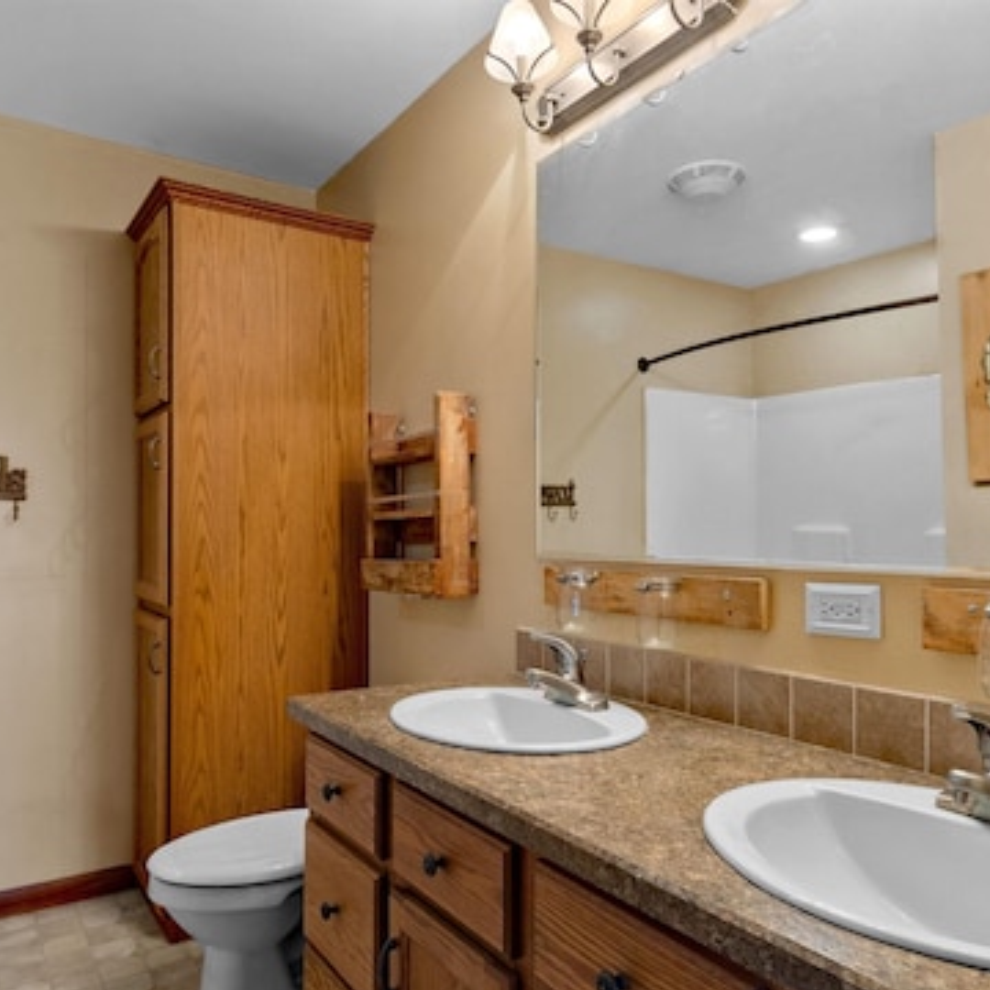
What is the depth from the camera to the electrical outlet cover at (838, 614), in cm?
130.7
